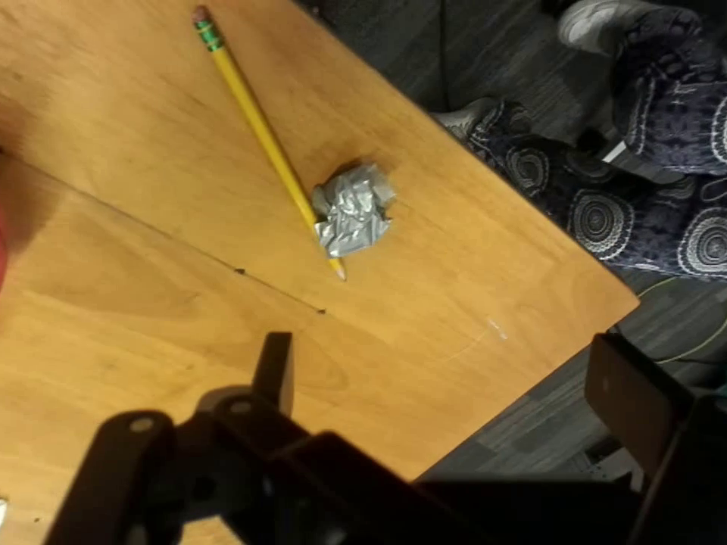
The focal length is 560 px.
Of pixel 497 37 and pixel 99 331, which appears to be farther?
pixel 497 37

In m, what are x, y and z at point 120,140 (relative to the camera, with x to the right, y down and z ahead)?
(-0.124, -0.067, 0.278)

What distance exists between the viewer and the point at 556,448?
235.2 cm

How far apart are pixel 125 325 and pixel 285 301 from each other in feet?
0.341

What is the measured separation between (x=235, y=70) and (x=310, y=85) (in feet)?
0.127

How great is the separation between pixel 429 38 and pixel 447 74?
0.098m

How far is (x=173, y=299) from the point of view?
1.140ft

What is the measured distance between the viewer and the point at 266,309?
1.220ft

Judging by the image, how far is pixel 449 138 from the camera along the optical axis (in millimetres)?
324

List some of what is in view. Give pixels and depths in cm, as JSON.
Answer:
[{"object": "table", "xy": [101, 341], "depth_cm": 35.4}]

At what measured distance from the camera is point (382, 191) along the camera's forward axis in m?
0.308

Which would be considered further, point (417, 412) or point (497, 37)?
point (497, 37)

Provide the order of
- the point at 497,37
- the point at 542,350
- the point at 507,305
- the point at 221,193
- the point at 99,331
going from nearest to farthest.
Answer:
the point at 221,193
the point at 99,331
the point at 507,305
the point at 542,350
the point at 497,37

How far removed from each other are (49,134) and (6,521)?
35.8 centimetres

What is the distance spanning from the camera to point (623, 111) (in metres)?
0.791

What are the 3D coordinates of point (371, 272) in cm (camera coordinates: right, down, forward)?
(0.5, 0.0, 37.4)

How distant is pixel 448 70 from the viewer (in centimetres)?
124.9

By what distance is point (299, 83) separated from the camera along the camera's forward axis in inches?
11.14
